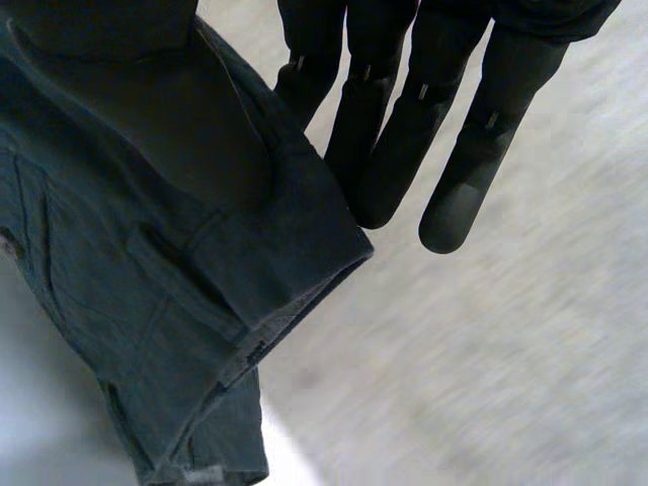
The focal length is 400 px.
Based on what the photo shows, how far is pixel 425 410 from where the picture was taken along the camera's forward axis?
48.0 cm

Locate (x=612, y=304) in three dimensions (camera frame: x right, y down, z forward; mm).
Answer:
(335, 74, 453)

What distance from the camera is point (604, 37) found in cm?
50.4

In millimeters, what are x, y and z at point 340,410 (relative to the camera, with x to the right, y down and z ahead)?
(26, 215, 501)

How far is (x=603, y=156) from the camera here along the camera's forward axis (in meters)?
0.48

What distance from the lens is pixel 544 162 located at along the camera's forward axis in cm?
49.5

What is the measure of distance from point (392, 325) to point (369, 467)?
17.3cm

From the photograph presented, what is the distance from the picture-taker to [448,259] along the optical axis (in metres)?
0.50

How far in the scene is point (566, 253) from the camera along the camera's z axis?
47.2 centimetres

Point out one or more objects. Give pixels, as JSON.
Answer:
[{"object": "garment", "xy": [152, 305]}]

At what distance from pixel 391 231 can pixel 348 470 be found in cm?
30.3

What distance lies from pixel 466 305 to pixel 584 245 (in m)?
0.15

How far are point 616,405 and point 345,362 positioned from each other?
0.30 meters

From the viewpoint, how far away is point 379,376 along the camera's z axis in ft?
1.64

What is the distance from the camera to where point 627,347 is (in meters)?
0.44
